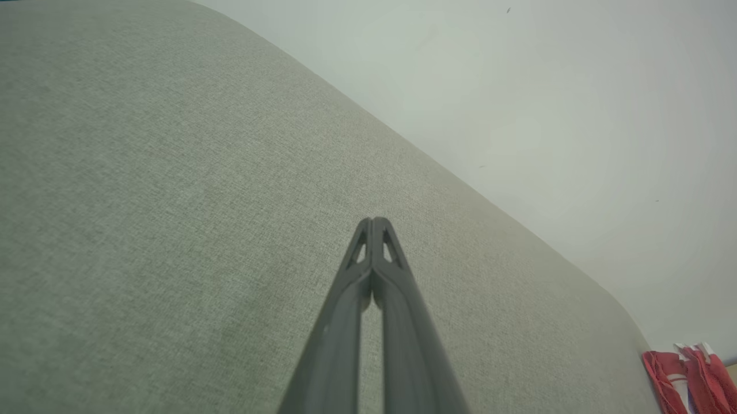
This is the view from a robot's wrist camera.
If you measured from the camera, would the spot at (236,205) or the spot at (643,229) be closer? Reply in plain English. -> Looks like the spot at (236,205).
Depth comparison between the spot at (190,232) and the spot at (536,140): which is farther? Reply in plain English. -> It would be the spot at (536,140).
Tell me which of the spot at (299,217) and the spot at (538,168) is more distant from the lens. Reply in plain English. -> I'd go with the spot at (538,168).
